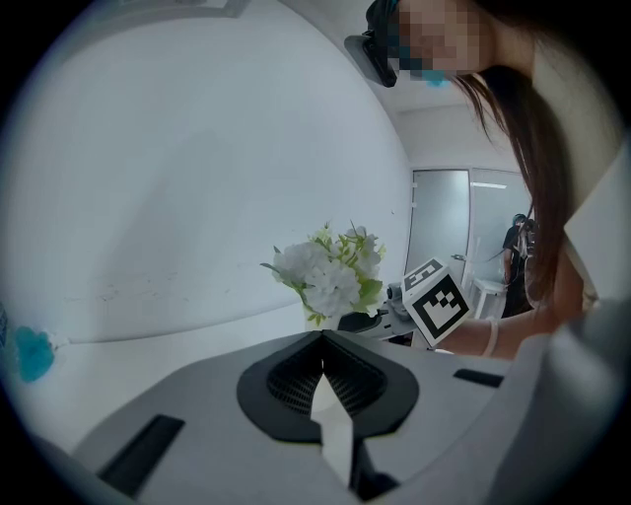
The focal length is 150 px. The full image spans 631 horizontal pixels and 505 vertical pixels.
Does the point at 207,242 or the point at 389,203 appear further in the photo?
the point at 389,203

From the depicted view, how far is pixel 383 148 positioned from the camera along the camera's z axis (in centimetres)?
107.9

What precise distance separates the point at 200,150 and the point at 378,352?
0.527 meters

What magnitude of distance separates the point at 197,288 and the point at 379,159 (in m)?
1.380

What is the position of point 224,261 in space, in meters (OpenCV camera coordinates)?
(-0.273, 0.026, 0.399)

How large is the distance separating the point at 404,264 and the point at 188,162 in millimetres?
2250

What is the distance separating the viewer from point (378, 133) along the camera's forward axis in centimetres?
99.6

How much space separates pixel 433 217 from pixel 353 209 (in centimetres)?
162.9

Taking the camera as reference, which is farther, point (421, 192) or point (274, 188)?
point (421, 192)

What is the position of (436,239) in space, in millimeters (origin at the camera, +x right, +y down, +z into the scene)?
(1604, -189, 1679)

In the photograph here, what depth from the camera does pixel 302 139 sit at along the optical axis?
52.0cm

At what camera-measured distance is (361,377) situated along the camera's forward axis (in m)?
0.062

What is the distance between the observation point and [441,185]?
1607 millimetres

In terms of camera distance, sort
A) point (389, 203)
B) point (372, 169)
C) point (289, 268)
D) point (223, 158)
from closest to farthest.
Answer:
1. point (289, 268)
2. point (223, 158)
3. point (372, 169)
4. point (389, 203)

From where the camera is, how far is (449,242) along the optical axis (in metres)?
1.591

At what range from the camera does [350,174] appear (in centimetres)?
77.9

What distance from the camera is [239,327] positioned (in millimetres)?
400

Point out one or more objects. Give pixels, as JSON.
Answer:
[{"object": "flowers", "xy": [329, 272]}]
